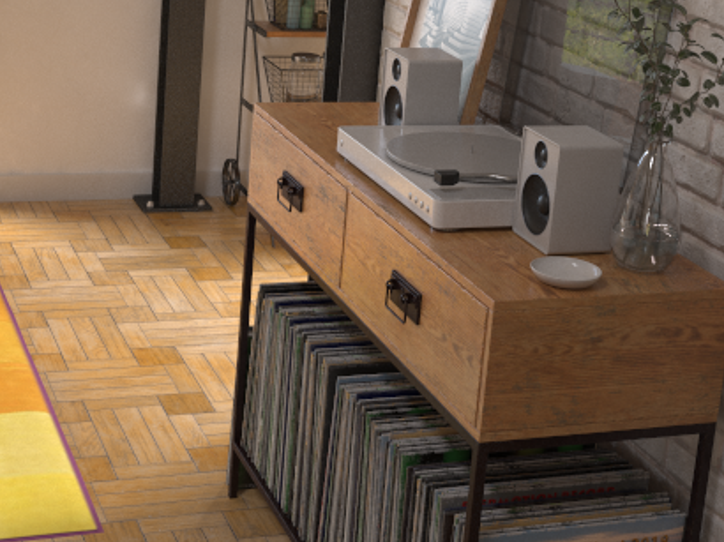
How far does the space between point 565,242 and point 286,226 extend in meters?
0.85

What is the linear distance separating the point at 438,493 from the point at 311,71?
320 cm

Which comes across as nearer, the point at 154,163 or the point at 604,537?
the point at 604,537

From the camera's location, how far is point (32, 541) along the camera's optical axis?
11.5ft

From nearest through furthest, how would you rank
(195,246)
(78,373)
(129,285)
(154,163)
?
(78,373) → (129,285) → (195,246) → (154,163)

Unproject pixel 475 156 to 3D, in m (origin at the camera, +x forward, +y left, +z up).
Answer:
(2.90, -0.21, 0.21)

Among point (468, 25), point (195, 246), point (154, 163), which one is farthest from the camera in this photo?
point (154, 163)

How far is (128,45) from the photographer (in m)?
5.79

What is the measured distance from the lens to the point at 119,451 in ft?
13.0

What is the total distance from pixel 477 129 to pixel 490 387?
34.6 inches

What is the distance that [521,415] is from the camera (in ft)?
8.03

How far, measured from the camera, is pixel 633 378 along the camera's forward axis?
8.20ft

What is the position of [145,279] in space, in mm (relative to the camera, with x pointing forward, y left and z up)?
(5142, 709, -27)

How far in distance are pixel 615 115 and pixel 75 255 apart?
287 cm

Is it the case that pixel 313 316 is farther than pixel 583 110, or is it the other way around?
pixel 313 316

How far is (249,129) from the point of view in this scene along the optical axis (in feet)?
19.9

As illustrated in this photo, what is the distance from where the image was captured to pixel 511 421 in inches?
96.2

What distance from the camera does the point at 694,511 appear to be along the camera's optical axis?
2.63 meters

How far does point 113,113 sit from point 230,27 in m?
0.55

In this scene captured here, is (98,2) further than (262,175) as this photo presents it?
Yes

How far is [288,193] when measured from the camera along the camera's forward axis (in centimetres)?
318

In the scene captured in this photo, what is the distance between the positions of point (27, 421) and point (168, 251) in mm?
1486

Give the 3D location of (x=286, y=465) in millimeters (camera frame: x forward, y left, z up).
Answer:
(3385, 160, -411)
